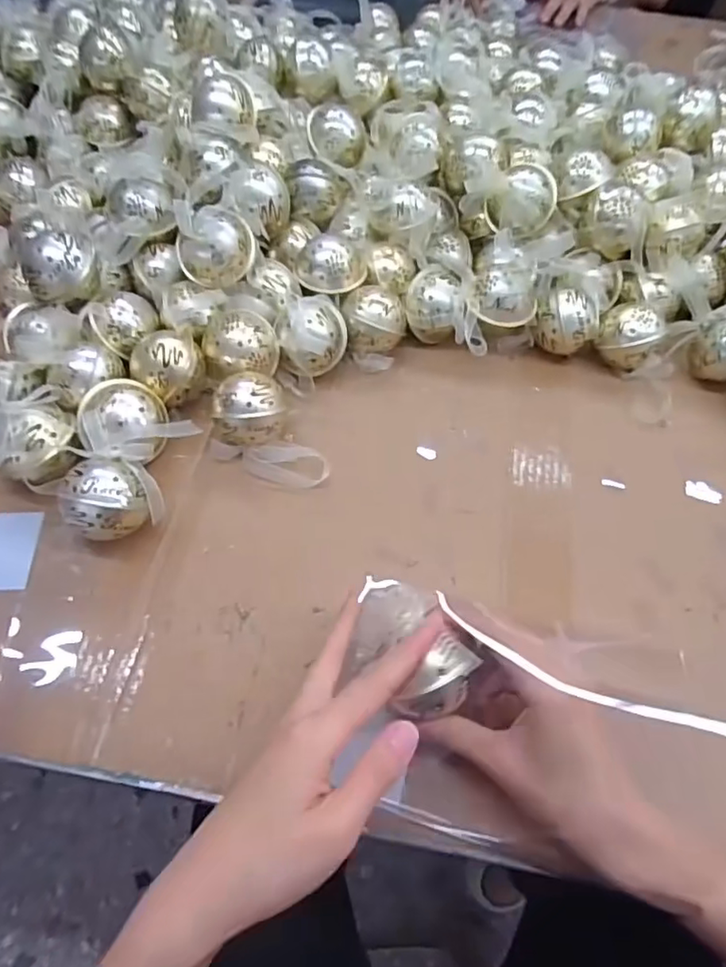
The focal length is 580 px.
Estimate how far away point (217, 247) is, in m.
0.432
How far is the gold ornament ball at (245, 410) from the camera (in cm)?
42.2
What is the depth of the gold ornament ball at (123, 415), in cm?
40.9
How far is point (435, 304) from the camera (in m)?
0.472
